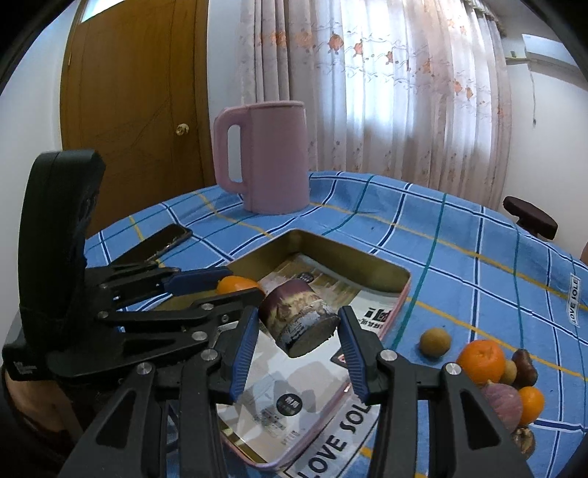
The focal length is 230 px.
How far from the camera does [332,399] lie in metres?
0.110

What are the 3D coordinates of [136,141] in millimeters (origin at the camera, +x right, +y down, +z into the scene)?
(-717, -503, 731)

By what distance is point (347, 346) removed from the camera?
0.094 meters

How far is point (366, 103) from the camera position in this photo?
0.965 metres

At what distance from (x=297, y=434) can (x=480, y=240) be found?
36.6 centimetres

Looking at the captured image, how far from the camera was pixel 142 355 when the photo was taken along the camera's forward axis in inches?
2.74

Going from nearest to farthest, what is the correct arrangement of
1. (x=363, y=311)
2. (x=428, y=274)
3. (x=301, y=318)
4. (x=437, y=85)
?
(x=301, y=318), (x=363, y=311), (x=428, y=274), (x=437, y=85)

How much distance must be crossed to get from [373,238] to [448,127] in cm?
141.7

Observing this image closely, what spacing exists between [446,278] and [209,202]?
451mm

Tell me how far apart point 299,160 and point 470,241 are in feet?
1.095

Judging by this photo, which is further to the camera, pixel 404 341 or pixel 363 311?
pixel 363 311

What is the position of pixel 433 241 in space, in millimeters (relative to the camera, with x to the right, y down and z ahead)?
(218, -18, 313)

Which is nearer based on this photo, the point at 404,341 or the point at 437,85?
the point at 404,341

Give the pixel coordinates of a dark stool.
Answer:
[529, 217]

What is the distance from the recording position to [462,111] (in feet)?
3.441

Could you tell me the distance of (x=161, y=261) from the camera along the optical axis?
0.969 ft

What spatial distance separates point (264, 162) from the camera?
0.379 m

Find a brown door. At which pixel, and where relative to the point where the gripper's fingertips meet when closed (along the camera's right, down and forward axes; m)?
(140,110), offset (-0.695, -0.670, 0.541)

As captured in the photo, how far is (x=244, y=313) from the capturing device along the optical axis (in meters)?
0.109
